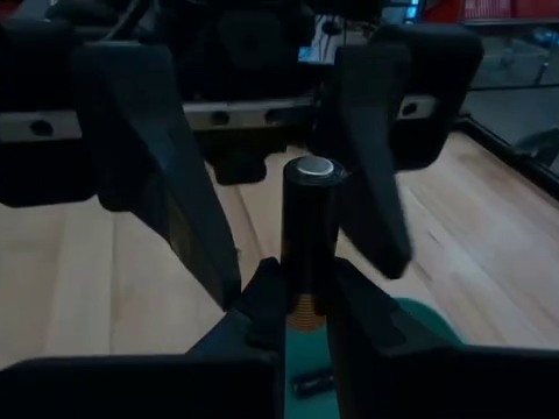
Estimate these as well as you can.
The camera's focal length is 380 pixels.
(1) Which one's further back, the spot at x=408, y=76 or the spot at x=517, y=34?
[1] the spot at x=517, y=34
[2] the spot at x=408, y=76
Solution: [1]
(2) dist the spot at x=545, y=103 to the spot at x=517, y=34?
[1] 63.0 cm
[2] 98.7 cm
[3] 154.6 cm
Solution: [1]
(3) the spot at x=157, y=268 or the spot at x=55, y=201 nearer to camera
[1] the spot at x=157, y=268
[2] the spot at x=55, y=201
Solution: [2]
(4) Which is nearer to us in this shot, the spot at x=206, y=325 or the spot at x=526, y=154?
[1] the spot at x=526, y=154
[2] the spot at x=206, y=325
Solution: [2]
(5) Can you tell how far the spot at x=545, y=103 is from the camera?
[1] 488.0 cm
[2] 309.2 cm
[3] 770.2 cm
[4] 1215.5 cm
Solution: [2]
